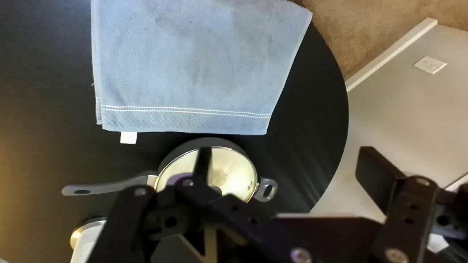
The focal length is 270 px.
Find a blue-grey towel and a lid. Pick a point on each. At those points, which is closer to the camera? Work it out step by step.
Blue-grey towel: pixel (194, 56), depth ≈ 58.7 cm
Lid: pixel (231, 172), depth ≈ 74.3 cm
Compare the depths: 58.7 < 74.3
Answer: blue-grey towel
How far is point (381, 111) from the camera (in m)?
1.531
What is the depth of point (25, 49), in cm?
50.0
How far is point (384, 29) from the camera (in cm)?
164.7
